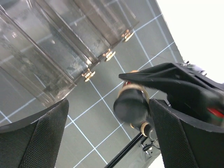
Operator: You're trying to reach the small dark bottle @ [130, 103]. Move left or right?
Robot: Right
